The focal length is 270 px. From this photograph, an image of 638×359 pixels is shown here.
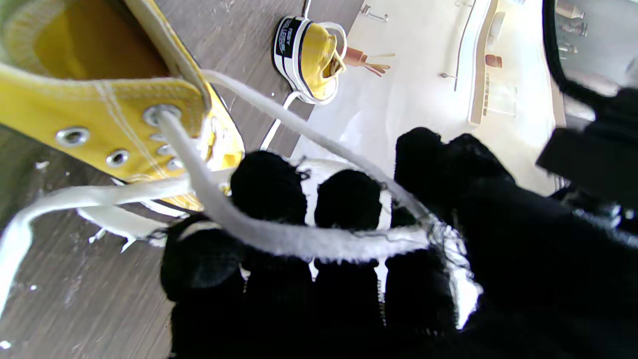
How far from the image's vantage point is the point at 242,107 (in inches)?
11.09

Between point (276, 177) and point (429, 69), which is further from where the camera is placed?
point (429, 69)

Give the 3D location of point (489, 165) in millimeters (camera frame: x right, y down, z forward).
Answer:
(47, -5, 74)

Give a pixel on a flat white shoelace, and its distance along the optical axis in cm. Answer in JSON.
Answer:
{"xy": [279, 234], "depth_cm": 7.4}

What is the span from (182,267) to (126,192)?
0.284ft

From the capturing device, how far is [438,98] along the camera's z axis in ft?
1.961

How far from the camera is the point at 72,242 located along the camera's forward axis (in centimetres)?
14.9

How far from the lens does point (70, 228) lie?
0.479ft

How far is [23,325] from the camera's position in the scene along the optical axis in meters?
0.136

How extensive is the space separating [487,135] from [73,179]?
0.668 meters

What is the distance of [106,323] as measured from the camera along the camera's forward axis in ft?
0.646

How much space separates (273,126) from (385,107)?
0.288 m

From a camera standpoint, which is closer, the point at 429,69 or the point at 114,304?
the point at 114,304

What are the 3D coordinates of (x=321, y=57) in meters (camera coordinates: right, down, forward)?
(0.005, -0.141, 0.303)

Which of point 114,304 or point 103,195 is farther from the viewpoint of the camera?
point 114,304

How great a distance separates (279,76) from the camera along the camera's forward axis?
13.74 inches

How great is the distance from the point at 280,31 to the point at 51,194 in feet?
0.821

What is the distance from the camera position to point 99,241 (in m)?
0.168
